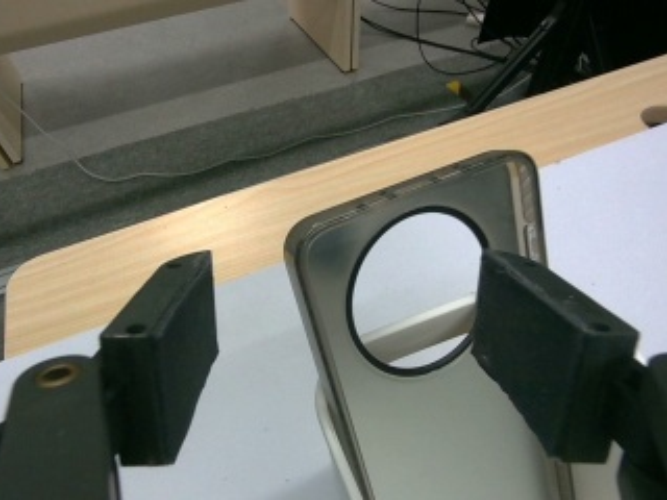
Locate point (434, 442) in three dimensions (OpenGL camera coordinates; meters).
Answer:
(0.033, -0.064, -0.151)

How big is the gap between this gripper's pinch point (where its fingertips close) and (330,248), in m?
0.010

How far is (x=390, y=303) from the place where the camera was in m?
0.263

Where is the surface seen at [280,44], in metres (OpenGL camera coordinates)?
(-0.219, 0.839, -1.827)

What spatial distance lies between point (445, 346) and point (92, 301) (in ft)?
0.800

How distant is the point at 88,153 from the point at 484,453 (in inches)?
61.32

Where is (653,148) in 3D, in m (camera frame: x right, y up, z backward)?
(0.241, 0.076, -0.352)

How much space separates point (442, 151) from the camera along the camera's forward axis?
38.5 cm

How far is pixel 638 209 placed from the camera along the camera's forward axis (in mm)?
313

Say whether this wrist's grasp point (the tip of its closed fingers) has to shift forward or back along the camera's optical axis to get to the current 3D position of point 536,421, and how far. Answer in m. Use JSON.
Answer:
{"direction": "back", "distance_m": 0.030}

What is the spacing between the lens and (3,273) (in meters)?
1.117

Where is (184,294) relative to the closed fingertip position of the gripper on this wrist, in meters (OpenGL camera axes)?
(-0.032, -0.002, 0.029)

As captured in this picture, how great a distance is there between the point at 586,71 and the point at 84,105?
165.9 cm

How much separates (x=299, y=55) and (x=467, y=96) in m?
0.675

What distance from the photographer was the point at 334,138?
1431 mm

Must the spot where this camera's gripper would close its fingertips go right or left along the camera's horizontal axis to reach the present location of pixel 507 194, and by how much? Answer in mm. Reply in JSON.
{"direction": "right", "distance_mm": 47}

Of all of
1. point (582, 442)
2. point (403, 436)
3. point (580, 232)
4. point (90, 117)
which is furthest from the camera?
point (90, 117)

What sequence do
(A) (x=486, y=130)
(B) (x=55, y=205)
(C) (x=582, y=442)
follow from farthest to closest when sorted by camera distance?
(B) (x=55, y=205)
(A) (x=486, y=130)
(C) (x=582, y=442)

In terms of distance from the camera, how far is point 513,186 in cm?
13.5

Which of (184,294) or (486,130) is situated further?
(486,130)

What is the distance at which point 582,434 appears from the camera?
0.075 m

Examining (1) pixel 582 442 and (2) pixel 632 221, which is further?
(2) pixel 632 221

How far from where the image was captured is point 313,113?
1517 mm

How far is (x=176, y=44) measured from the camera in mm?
1852

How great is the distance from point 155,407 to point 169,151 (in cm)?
146.4

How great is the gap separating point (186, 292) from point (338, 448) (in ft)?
0.221
